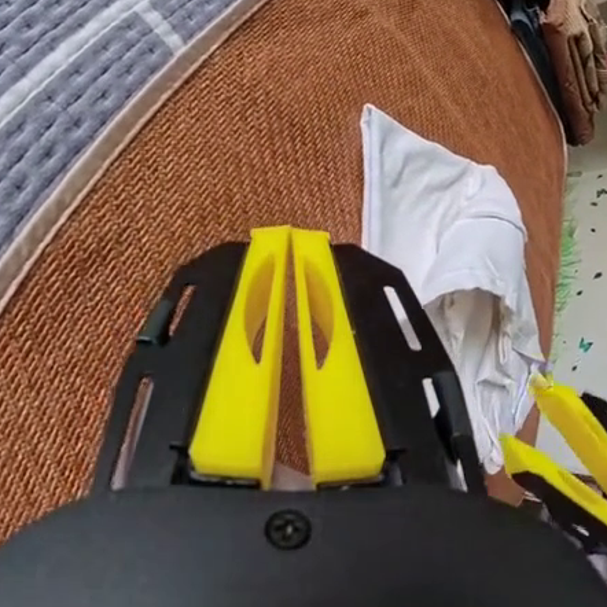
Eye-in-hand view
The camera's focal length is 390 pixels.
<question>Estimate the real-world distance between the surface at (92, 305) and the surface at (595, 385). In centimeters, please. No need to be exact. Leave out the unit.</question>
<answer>202</answer>
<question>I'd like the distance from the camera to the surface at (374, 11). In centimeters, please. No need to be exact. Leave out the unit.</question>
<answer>36</answer>
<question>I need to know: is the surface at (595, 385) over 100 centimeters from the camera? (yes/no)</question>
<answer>yes</answer>
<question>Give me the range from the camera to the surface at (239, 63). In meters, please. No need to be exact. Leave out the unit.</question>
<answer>0.25</answer>
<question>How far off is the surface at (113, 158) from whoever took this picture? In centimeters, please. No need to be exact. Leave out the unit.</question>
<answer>20</answer>
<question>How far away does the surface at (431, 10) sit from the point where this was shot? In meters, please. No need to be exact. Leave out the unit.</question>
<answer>0.46</answer>
